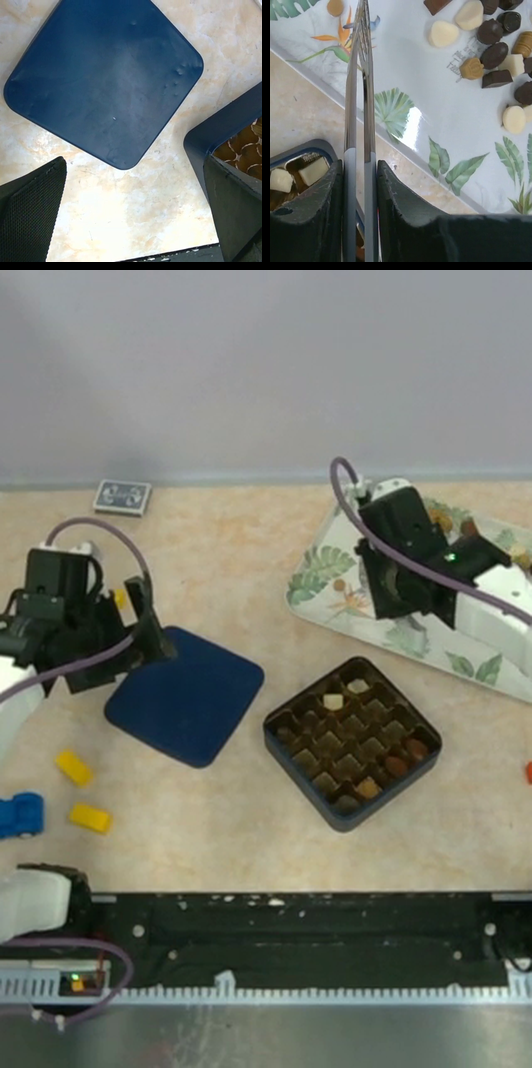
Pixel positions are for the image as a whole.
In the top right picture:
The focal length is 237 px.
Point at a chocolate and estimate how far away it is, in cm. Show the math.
Position in the image: (513, 60)
Opposite edges: (505, 58), (523, 72)
Size in pixels = sqrt((523 - 505)^2 + (72 - 58)^2) = 23 px
True size: about 2.8 cm
Depth = focal length * true size / size in pixels = 237 * 2.8 / 23 = 28.9 cm
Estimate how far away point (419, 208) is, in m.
0.076
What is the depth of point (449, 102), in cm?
30.8
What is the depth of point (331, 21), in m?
0.280
